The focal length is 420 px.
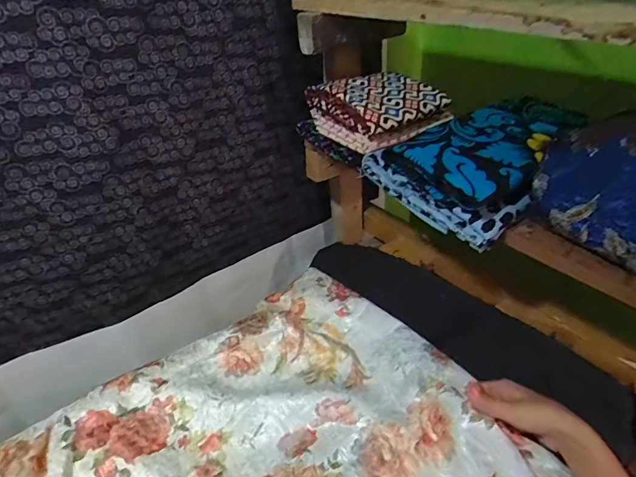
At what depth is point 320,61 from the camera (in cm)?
71.9

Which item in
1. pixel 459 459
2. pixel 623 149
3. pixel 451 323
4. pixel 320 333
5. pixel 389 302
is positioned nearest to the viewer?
pixel 623 149

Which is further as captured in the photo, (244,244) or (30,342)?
(244,244)

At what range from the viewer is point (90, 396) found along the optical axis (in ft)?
1.79

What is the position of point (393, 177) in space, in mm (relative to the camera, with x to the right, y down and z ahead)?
(97, -79, 536)

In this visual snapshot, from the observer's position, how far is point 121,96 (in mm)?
588

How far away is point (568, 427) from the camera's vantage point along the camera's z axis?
16.48 inches

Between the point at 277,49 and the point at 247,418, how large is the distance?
0.57 metres

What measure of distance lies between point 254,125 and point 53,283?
414mm

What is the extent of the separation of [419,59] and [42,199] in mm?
766

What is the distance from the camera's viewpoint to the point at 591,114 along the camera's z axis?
564 mm

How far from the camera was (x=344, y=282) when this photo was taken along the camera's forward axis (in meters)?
0.84

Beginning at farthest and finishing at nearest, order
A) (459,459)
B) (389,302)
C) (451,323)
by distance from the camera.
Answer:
(389,302), (451,323), (459,459)

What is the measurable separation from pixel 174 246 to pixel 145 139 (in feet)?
0.65

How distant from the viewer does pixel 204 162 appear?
0.71m

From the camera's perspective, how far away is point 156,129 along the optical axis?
0.64 m

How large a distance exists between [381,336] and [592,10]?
0.44 meters

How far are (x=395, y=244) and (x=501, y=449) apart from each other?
1.430ft

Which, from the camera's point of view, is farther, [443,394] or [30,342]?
[30,342]

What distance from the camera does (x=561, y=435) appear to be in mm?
422

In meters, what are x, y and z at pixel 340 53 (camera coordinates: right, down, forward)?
(0.036, -0.300, 0.673)

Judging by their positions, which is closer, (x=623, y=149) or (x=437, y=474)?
(x=623, y=149)

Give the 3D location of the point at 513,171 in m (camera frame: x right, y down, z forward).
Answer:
(0.223, -0.077, 0.475)
